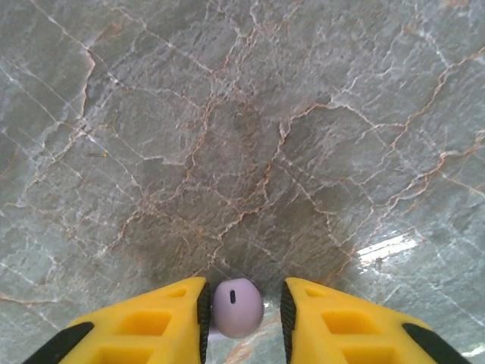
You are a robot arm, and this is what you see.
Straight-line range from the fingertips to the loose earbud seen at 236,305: 0.4 inches.
